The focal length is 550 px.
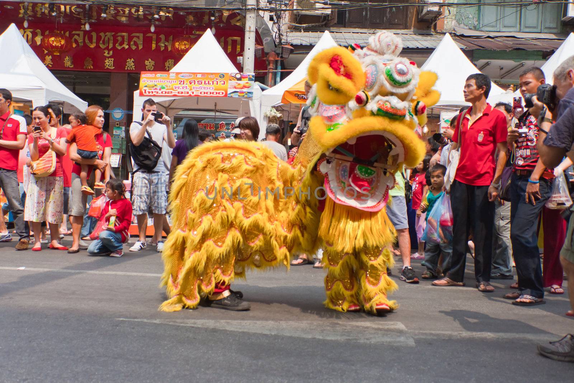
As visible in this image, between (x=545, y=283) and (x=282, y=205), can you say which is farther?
(x=545, y=283)

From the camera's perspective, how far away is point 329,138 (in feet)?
11.4

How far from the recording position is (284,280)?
5.43 metres

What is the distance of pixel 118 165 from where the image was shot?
11.0m

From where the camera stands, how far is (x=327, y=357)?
301 cm

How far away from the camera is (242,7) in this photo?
13.4 meters

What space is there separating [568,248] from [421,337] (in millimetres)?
1008

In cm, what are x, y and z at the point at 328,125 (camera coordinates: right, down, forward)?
(28, -44, 366)

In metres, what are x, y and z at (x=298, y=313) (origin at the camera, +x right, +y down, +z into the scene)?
(0.08, 0.88, 3.99)

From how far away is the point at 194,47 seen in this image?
39.3ft

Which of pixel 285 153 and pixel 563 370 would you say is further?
pixel 285 153

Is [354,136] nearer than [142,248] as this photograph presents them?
Yes

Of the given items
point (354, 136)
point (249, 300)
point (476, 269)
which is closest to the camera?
point (354, 136)

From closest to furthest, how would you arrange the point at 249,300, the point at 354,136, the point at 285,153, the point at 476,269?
1. the point at 354,136
2. the point at 249,300
3. the point at 476,269
4. the point at 285,153

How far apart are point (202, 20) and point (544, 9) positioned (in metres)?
10.0

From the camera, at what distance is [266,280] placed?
5383 mm

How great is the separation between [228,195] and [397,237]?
3154 mm

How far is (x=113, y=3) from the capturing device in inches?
513

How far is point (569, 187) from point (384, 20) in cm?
1246

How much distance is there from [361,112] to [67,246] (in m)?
5.29

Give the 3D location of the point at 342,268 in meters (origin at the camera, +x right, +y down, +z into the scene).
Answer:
(0.38, 0.53, 3.84)

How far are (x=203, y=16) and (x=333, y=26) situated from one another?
4296mm

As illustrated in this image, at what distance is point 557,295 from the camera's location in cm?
508
